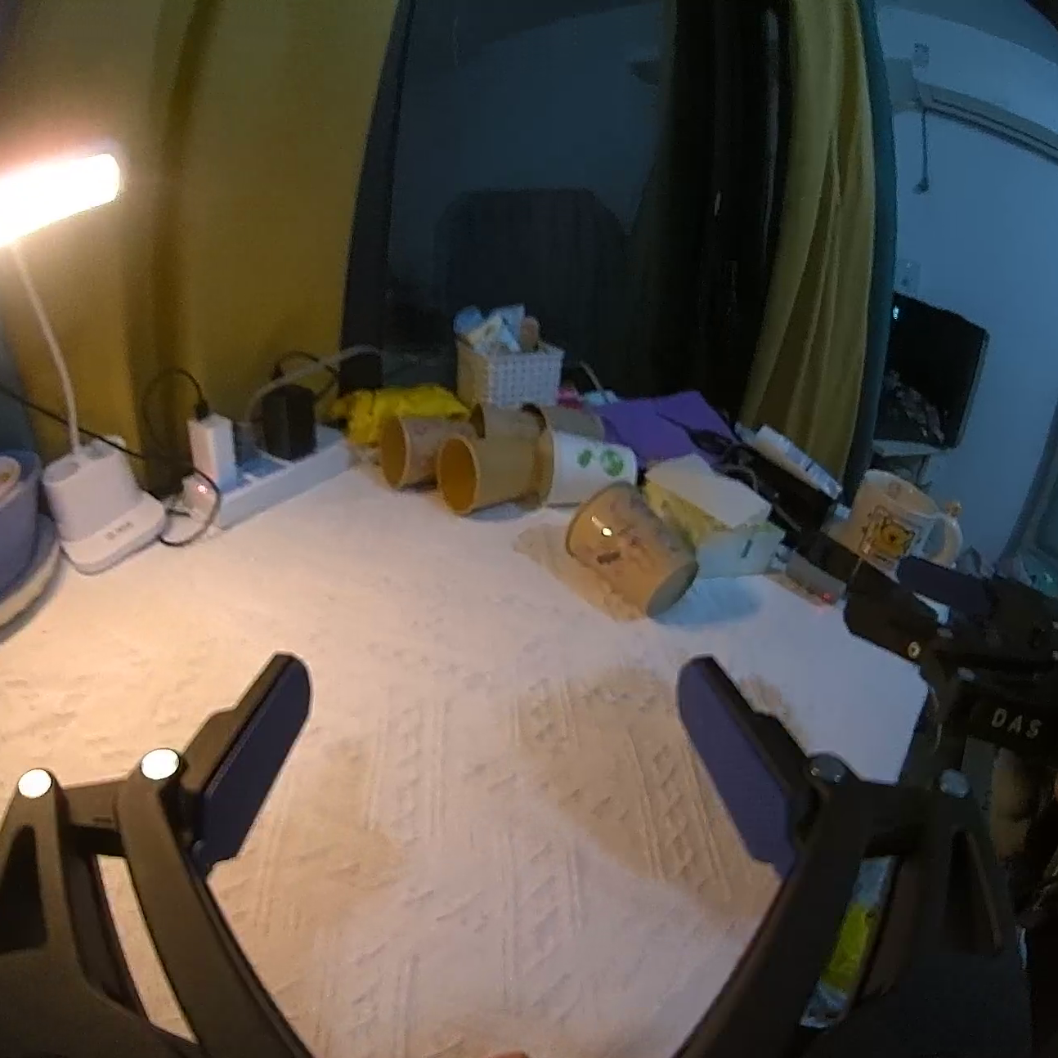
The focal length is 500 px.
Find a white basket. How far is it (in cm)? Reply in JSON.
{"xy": [486, 378], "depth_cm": 51.6}
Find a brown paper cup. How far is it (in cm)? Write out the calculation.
Pixel: (482, 474)
Endpoints: (437, 476), (534, 476)
Apparent span = 534 - 437 = 97 px
Physical span: about 8.9 cm
Depth = focal length * physical span / apparent span = 500 * 8.9 / 97 = 45.9 cm
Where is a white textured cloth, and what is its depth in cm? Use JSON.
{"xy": [491, 850], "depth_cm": 19.8}
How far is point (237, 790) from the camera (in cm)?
7.3
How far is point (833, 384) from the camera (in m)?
0.90
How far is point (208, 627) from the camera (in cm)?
29.6
